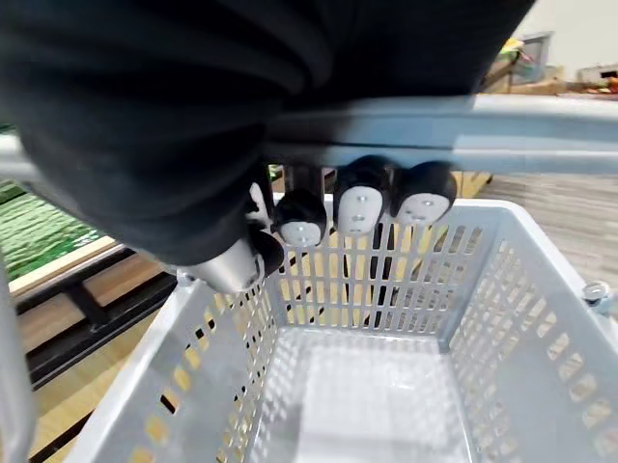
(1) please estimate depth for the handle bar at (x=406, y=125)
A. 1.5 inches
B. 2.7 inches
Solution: B
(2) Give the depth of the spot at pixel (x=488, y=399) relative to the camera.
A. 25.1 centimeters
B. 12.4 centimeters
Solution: A
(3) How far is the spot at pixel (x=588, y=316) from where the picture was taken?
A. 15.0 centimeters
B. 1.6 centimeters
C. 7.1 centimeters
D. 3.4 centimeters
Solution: A
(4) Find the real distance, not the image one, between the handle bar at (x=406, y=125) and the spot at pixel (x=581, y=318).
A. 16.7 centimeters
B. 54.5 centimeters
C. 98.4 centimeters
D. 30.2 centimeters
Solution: A
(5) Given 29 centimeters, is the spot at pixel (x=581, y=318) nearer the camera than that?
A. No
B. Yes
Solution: B
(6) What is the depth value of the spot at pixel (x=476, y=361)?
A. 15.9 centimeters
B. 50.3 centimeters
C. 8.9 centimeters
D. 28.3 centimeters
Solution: D
